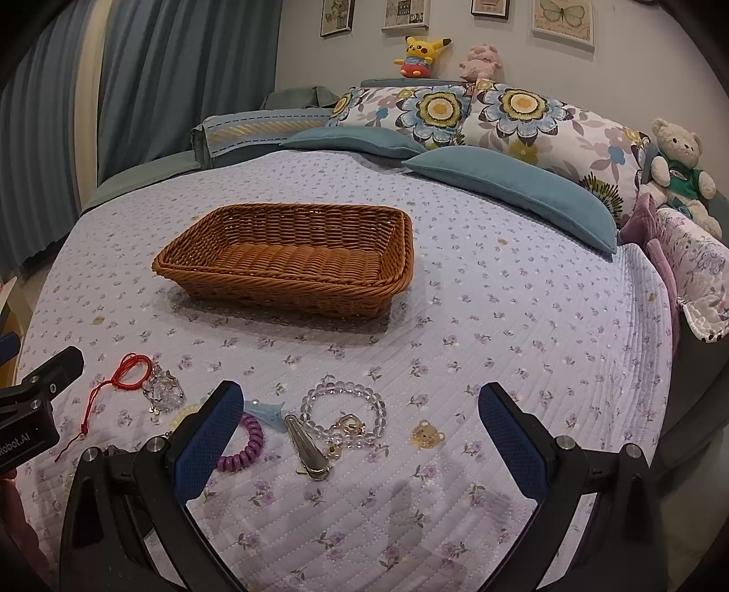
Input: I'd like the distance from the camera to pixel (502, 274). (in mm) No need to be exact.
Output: 406 millimeters
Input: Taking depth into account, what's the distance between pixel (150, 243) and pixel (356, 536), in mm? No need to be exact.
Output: 539 millimeters
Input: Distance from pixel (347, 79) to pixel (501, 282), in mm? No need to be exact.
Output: 1722 millimeters
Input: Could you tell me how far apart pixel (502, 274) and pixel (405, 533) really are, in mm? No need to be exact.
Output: 391 millimeters
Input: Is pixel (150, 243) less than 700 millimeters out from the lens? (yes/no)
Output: yes
